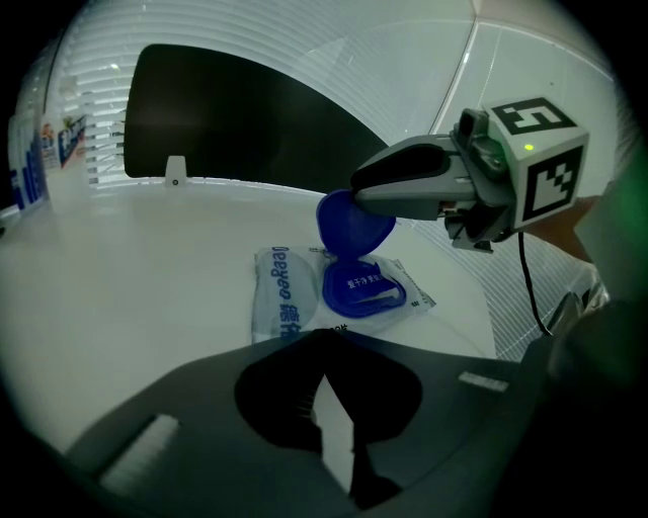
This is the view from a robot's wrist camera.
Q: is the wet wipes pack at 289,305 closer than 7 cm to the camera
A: No
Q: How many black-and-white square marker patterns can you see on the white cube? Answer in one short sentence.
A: I can see two marker patterns on the cube.
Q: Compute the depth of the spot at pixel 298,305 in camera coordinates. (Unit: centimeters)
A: About 12.0 cm
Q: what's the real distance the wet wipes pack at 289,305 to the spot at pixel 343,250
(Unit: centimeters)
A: About 7.7 cm
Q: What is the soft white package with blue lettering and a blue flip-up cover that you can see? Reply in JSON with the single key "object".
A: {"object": "pack of wet wipes"}
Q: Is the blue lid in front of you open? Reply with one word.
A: Yes
